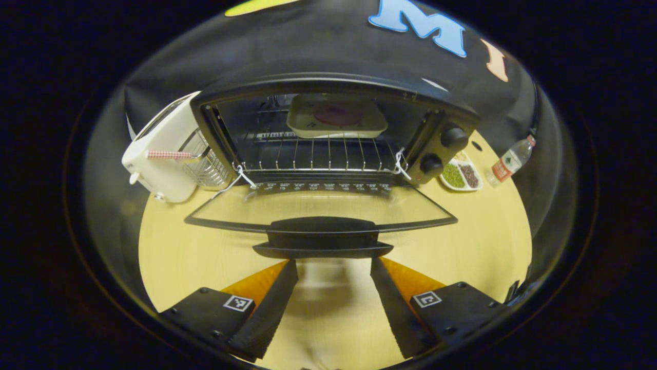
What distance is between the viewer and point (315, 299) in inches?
6.79

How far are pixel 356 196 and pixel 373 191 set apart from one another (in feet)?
0.10

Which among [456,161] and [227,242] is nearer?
[227,242]

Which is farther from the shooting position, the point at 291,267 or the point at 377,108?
the point at 377,108

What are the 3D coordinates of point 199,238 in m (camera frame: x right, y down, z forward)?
(-0.228, 0.100, 0.211)

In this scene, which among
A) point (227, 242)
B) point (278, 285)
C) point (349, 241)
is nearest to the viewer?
point (278, 285)

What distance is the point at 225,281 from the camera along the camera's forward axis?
176 mm

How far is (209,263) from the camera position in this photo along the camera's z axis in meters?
0.19

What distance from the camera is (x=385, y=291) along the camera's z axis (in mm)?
94

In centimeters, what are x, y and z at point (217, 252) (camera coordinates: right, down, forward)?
(-18.0, 11.6, 20.2)

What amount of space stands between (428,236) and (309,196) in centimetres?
21.0

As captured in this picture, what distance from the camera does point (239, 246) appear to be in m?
0.21

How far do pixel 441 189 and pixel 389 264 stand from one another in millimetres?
239

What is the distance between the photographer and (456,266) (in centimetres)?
18.7

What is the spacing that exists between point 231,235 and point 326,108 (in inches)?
11.79

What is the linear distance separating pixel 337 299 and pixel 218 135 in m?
0.29

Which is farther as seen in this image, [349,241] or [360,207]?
[360,207]

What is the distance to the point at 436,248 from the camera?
210 mm

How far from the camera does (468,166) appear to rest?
297 millimetres

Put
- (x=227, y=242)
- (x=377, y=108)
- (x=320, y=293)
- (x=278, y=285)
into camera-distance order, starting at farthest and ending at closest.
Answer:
(x=377, y=108) → (x=227, y=242) → (x=320, y=293) → (x=278, y=285)

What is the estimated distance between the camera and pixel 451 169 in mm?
287

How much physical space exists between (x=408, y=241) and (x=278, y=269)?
0.19 m

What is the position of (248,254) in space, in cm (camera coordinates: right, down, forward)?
(-12.1, 11.1, 20.6)
